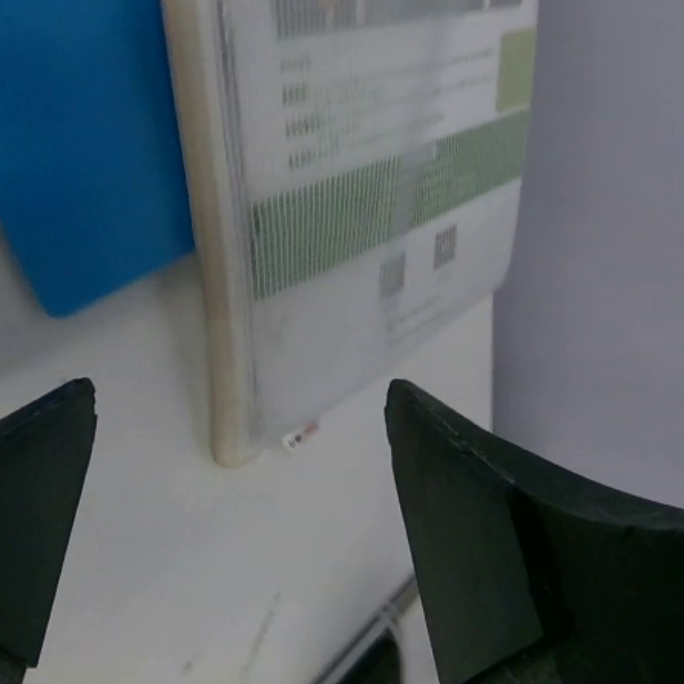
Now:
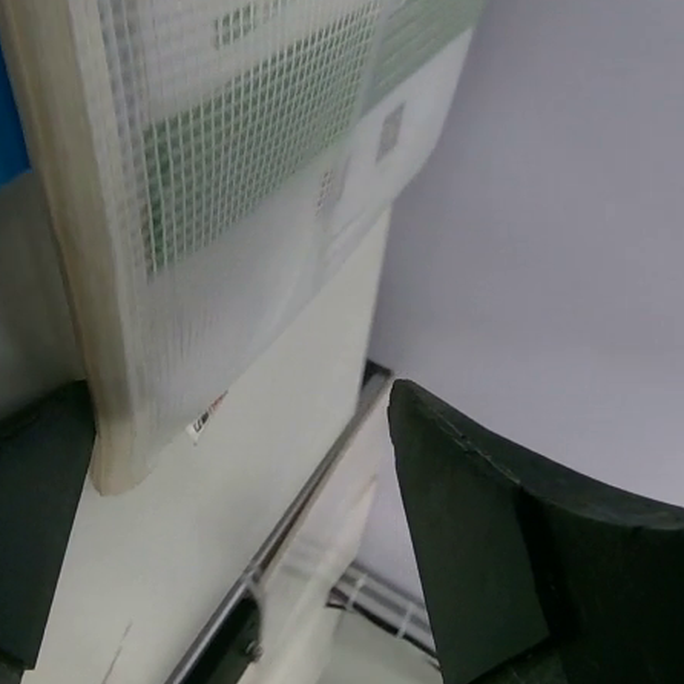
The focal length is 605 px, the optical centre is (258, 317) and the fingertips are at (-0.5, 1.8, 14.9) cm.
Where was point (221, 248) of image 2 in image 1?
[302, 293]
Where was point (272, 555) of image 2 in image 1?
[408, 603]
